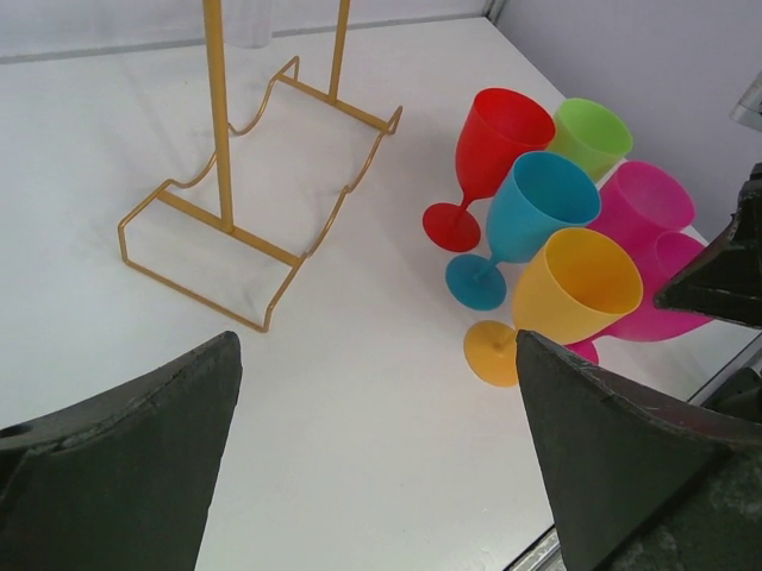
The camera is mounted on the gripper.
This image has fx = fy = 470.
Tapping the yellow cup @ (580, 284) on its left edge sends it which way, away from the centre or toward the centre of the image?
Away from the centre.
If the yellow cup @ (580, 284) tows the red disc @ (450, 228) behind it, which way is the pair heading in the image, right or left?
Right.
